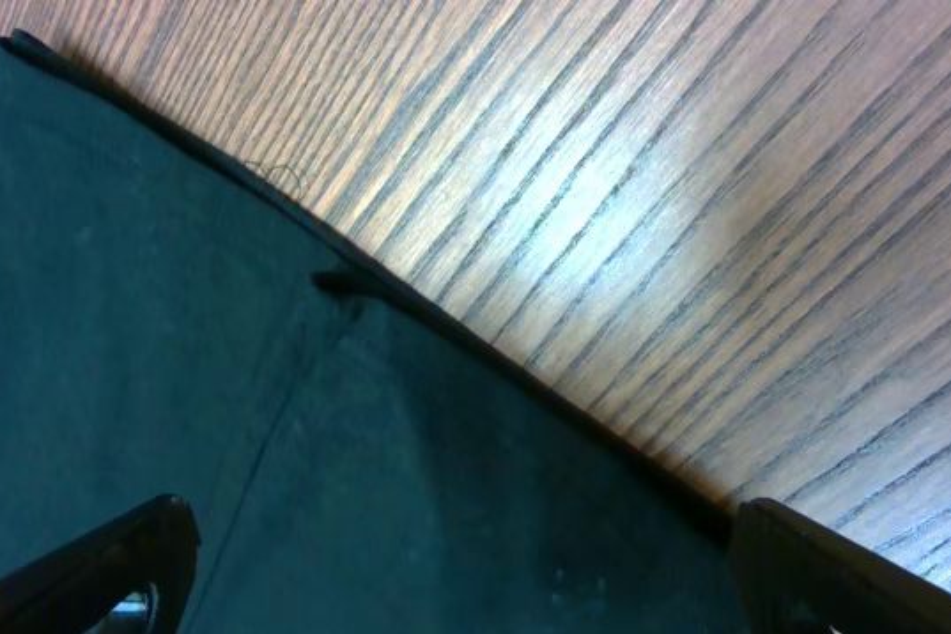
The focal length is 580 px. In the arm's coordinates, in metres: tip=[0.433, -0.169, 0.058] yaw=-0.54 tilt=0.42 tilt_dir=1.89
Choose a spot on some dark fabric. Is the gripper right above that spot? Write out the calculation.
Dark fabric: pixel (139, 363)
Where the gripper would land: (538, 412)
Gap right in the image ≈ -0.143 m
Gap up in the image ≈ 0.001 m
Image right, in the arm's axes = (cos(yaw), sin(yaw)) = (cos(-0.54), sin(-0.54)) = (0.858, -0.514)
Image up, in the arm's axes = (-sin(yaw), cos(yaw)) = (0.514, 0.858)
Move = gap right × image right + gap up × image up = -0.143 × (0.858, -0.514) + 0.001 × (0.514, 0.858) = (-0.122, 0.074) m
Goal = tip + move = (0.433, -0.169) + (-0.122, 0.074) = (0.311, -0.095) m
Length of the move = √((-0.122)² + 0.074²) = 0.143 m
Lined up (within 0.02 m)? 0.143 ≥ 0.02, so no
